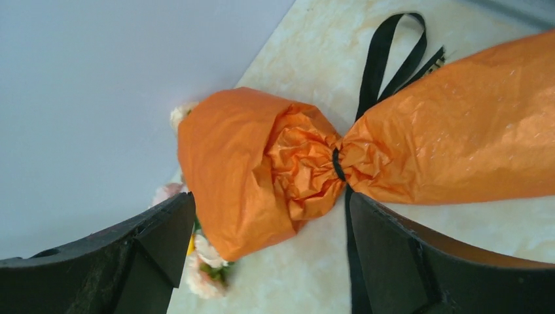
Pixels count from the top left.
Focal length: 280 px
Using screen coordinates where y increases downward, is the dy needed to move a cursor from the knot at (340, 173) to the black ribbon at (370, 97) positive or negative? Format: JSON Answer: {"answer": "negative"}
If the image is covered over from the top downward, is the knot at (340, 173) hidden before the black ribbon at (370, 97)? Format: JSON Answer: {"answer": "no"}
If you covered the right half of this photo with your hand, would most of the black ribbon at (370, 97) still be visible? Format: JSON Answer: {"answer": "no"}
